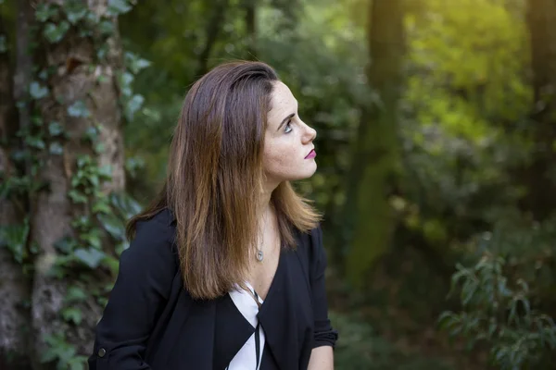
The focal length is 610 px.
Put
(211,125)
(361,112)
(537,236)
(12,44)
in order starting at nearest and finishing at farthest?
(211,125)
(12,44)
(537,236)
(361,112)

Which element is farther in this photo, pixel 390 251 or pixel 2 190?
pixel 390 251

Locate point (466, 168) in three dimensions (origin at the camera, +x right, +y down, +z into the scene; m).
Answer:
(2.29, -0.20, 7.44)

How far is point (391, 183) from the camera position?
21.8 ft

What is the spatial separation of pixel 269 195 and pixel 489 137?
20.3ft

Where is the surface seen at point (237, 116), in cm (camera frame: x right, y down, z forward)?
(-12, -20, 181)

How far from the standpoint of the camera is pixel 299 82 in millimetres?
5227

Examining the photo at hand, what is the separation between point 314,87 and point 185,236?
363 cm

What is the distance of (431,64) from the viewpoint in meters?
8.34

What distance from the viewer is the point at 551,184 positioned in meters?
6.18

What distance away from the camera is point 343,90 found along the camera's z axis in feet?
18.3

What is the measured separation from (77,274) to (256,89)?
4.44 feet

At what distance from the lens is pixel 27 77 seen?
279 cm

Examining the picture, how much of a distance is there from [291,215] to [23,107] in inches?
56.7

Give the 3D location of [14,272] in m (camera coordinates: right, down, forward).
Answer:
(-1.22, 0.41, 2.85)

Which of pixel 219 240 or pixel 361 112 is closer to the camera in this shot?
pixel 219 240

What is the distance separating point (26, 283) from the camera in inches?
112

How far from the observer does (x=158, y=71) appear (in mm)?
4566

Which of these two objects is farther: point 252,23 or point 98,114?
point 252,23

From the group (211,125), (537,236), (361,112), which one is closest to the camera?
(211,125)

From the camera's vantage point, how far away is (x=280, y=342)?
194cm

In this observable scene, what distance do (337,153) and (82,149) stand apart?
4896 mm

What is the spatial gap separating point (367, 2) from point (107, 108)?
18.0 feet
